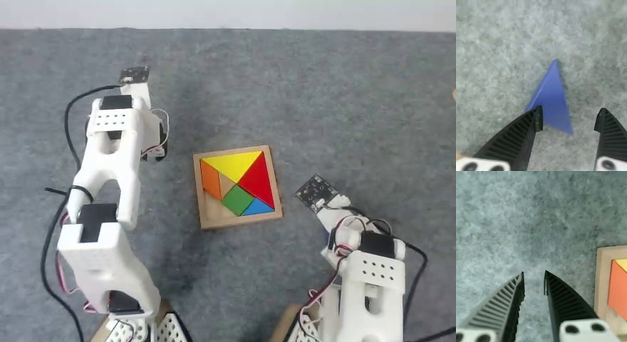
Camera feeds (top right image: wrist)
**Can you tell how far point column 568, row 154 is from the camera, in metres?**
approx. 0.16 m

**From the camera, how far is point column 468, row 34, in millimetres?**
approx. 116 mm

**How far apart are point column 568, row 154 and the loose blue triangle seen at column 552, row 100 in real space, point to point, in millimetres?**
approx. 66 mm

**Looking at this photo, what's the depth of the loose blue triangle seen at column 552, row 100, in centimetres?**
approx. 13 cm

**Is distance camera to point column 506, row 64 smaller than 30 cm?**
yes

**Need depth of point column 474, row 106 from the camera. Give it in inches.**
approx. 5 in

